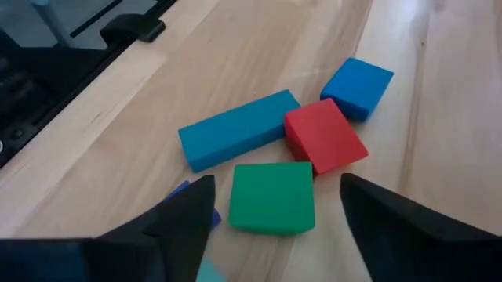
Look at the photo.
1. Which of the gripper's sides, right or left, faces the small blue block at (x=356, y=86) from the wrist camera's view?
right
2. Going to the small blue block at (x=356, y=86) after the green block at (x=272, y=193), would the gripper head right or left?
right
